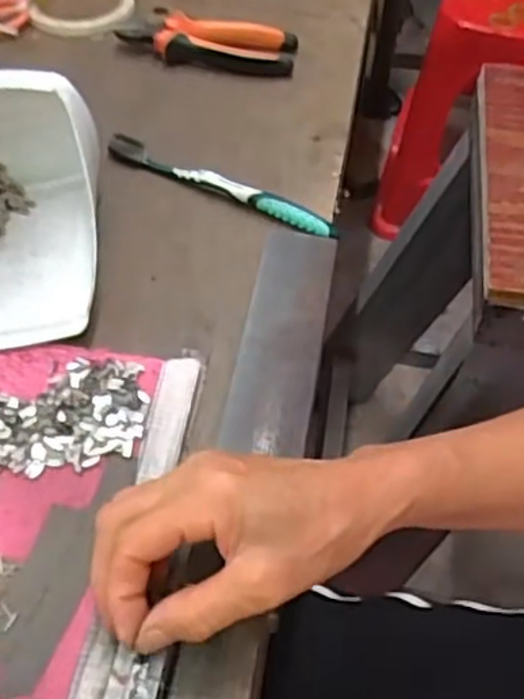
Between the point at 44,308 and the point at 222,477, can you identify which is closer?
the point at 222,477

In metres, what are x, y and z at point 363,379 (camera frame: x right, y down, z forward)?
(0.152, 0.045, 1.190)

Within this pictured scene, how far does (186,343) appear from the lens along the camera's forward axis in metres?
0.490

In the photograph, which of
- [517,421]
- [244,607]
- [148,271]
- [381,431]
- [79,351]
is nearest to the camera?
[244,607]

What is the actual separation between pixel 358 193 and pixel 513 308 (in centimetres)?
99.1

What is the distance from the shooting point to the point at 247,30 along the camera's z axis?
66.8 centimetres

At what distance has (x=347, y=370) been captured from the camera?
1.147 metres

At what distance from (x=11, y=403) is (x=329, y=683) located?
0.293 m

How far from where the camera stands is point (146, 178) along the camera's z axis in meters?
0.581

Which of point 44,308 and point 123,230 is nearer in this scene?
point 44,308

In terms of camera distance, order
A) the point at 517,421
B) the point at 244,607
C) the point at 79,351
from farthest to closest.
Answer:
the point at 79,351
the point at 517,421
the point at 244,607

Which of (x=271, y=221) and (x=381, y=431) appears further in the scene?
(x=381, y=431)

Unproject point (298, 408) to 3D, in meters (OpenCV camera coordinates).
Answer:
(0.021, 0.033, 0.457)

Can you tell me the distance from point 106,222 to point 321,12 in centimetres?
33.1

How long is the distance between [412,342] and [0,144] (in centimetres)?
70.2

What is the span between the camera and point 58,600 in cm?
39.0

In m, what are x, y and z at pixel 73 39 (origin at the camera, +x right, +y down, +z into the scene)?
(-0.163, -0.269, 0.688)

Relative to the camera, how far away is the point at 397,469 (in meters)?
0.363

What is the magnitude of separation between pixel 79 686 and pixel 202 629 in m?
0.069

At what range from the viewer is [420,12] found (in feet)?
6.525

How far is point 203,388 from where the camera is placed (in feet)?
1.555

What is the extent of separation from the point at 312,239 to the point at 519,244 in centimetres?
17.2

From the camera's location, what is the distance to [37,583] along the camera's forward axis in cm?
39.5
